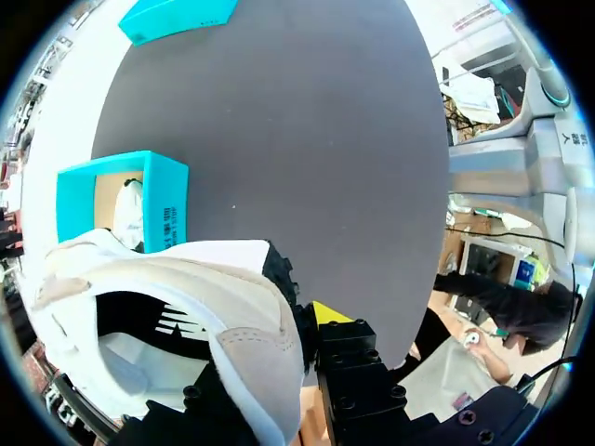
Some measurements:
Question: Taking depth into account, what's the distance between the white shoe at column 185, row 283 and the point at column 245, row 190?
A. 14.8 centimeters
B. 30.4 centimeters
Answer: B. 30.4 centimeters

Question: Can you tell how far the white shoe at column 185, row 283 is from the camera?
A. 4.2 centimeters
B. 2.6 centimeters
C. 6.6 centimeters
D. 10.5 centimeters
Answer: C. 6.6 centimeters

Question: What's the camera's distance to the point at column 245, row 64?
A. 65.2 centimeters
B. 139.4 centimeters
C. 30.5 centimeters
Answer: C. 30.5 centimeters

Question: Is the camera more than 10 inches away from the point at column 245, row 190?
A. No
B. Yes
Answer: B. Yes

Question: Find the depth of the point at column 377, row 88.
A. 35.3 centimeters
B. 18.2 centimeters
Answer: A. 35.3 centimeters

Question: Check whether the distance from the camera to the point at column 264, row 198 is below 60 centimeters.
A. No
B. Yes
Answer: B. Yes

